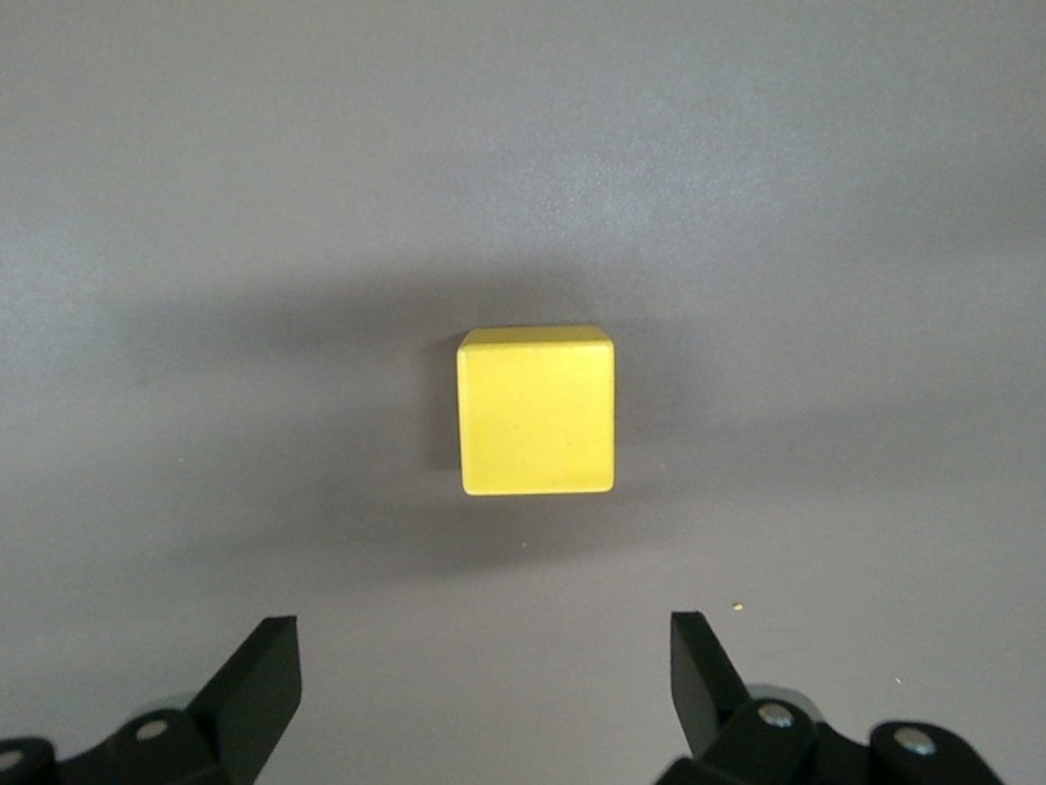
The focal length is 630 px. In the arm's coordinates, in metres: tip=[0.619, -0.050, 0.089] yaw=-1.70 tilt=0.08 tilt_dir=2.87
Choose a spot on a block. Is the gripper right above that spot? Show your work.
Block: at (536, 412)
Where the gripper would land: (500, 496)
Error right in the image ≈ 0.014 m
Error up in the image ≈ 0.046 m
Image right, in the arm's axes = (cos(yaw), sin(yaw)) = (cos(-1.70), sin(-1.70)) = (-0.129, -0.992)
Image up, in the arm's axes = (-sin(yaw), cos(yaw)) = (0.992, -0.129)
Move = error right × image right + error up × image up = 0.014 × (-0.129, -0.992) + 0.046 × (0.992, -0.129) = (0.044, -0.020) m
Target = tip + move = (0.619, -0.050) + (0.044, -0.020) = (0.663, -0.070) m
Length of the move = √(0.044² + (-0.020)²) = 0.048 m
Lined up (within 0.02 m)? 0.048 ≥ 0.02, so no
